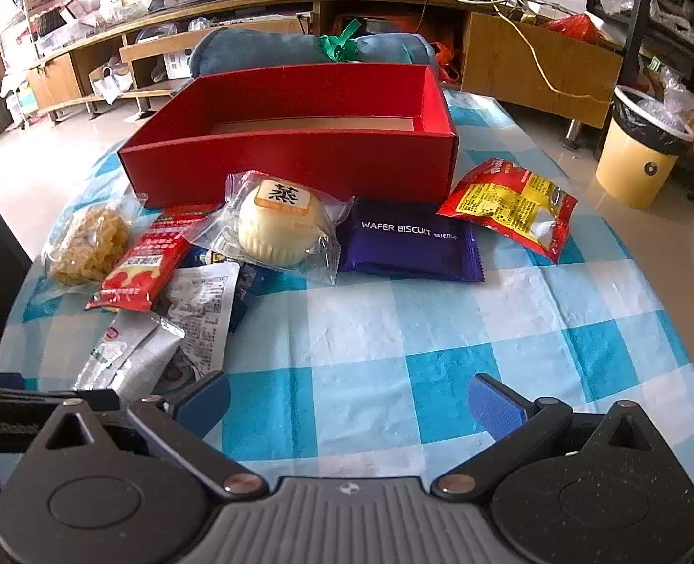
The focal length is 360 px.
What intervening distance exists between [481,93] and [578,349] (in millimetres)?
848

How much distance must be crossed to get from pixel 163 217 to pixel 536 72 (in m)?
0.911

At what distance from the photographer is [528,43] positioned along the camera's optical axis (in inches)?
26.21

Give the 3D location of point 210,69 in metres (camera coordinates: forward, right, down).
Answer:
(0.395, -0.180, -0.280)

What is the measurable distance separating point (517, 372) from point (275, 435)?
146 mm

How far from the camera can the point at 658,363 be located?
0.631ft

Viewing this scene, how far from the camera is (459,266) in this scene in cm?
23.9

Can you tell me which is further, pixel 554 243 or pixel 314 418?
pixel 554 243

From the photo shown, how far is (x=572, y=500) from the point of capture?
0.143ft

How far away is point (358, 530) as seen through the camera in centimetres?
4.5

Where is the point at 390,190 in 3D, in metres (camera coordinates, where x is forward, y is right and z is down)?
(0.275, 0.034, -0.071)

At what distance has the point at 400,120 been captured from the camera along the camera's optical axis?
391mm

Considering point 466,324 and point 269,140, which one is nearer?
point 466,324

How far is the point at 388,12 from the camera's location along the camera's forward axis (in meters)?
0.800

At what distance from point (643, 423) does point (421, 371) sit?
0.476 feet

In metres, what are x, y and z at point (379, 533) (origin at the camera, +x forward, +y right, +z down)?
(0.044, 0.005, 0.037)

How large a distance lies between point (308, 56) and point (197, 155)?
0.920 feet

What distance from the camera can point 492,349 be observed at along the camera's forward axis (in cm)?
20.9

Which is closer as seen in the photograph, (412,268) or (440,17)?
(412,268)

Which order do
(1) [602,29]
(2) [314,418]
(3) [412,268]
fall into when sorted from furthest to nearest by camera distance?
1. (1) [602,29]
2. (3) [412,268]
3. (2) [314,418]

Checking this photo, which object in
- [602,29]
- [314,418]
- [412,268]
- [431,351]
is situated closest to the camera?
[314,418]

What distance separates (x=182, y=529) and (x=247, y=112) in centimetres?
44.7

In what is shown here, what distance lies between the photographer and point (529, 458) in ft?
0.206
